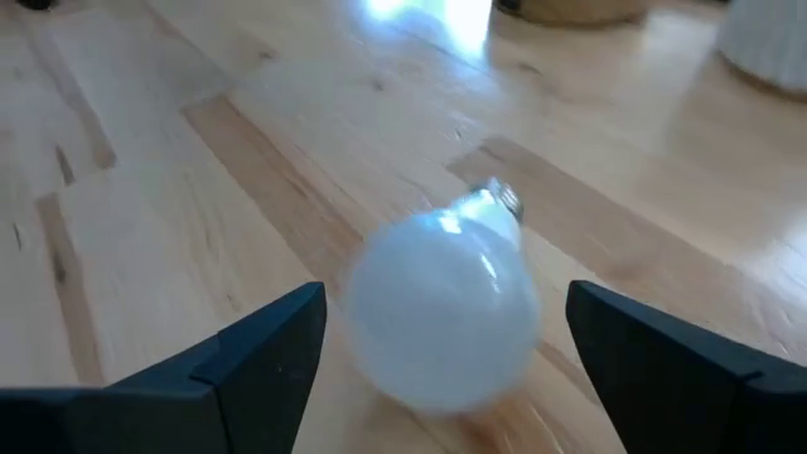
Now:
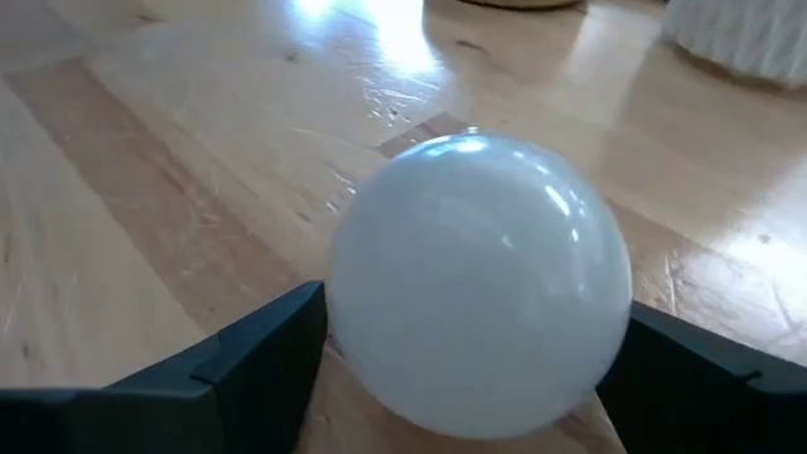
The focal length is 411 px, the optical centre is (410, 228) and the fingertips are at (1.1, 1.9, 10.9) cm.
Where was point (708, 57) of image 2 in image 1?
[756, 74]
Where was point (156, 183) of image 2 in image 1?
[289, 192]
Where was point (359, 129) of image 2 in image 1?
[432, 149]
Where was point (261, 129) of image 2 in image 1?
[358, 149]
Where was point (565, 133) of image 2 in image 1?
[606, 150]
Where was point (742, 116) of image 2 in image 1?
[780, 134]
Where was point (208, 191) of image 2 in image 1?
[324, 199]
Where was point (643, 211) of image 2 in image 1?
[674, 229]
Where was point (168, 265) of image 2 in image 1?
[302, 250]
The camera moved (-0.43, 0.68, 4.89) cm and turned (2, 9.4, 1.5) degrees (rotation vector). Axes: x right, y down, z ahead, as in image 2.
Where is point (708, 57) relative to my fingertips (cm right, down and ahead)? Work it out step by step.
Match in image 1: (756, 74)
Lens distortion: small
Corrected for the turn = (756, 74) rotated by (-2, -9.4, -1.5) degrees = (648, 99)
Parallax in x = 648 − 708 = -60 px
Pixels from centre = 648 − 410 = 238 px
Depth = (focal length × move right − pixels from centre × move ahead) / parallax = (411 × (-0.43) − 238 × 4.89) / (-60) = (-176.73 − 1163.82) / (-60) = -1340.55 / (-60) = 22.3 cm
Right of the camera ≈ 16.3 cm
Down from the camera ≈ -9.4 cm
Offset = (right, down, depth) − fingertips = (16.3, -9.4, 22.3) − (1.1, 1.9, 10.9) = (15.2, -11.3, 11.4) cm
Would closing now pinch that exact spot? no
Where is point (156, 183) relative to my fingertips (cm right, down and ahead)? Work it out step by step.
Match in image 1: (289, 192)
Lens distortion: small
Corrected for the turn = (289, 192) rotated by (-2, -9.4, -1.5) degrees = (211, 209)
Parallax in x = 211 − 156 = 55 px
Pixels from centre = 211 − 410 = -199 px
Depth = (focal length × move right − pixels from centre × move ahead) / parallax = (411 × (-0.43) − (-199) × 4.89) / 55 = (-176.73 − (-973.11)) / 55 = 796.38 / 55 = 14.5 cm
Right of the camera = (x − centre x) × depth / focal length = (156 − 410) × 14.5 / 411 = -9.0 cm
Down from the camera = (y − centre y) × depth / focal length = (183 − 228) × 14.5 / 411 = -1.6 cm
Offset = (right, down, depth) − fingertips = (-9.0, -1.6, 14.5) − (1.1, 1.9, 10.9) = (-10.1, -3.5, 3.6) cm
Would closing now pinch that exact spot? no
